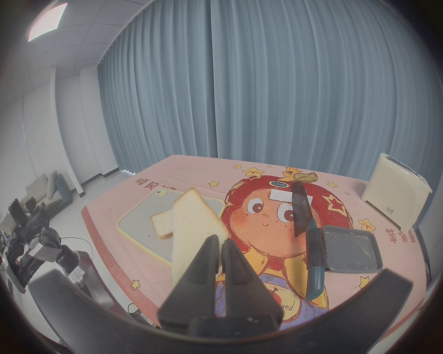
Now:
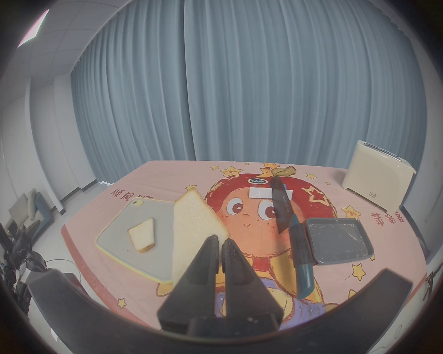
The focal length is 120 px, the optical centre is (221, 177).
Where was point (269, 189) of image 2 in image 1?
[290, 193]
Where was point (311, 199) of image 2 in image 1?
[330, 207]
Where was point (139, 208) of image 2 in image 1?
[163, 198]
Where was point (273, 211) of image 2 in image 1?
[291, 215]
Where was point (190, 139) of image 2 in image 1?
[213, 137]
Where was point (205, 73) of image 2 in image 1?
[232, 73]
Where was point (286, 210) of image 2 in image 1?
[305, 214]
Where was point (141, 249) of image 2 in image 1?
[162, 236]
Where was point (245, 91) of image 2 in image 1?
[271, 93]
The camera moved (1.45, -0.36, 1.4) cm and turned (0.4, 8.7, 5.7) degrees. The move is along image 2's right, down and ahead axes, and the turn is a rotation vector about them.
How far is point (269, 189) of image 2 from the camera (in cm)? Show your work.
Match in image 1: (290, 193)
Lens distortion: too large to triangulate
Estimated depth: about 30.4 cm
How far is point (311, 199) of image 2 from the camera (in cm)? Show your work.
Match in image 1: (330, 207)
Lens distortion: too large to triangulate
Estimated depth: about 28.5 cm
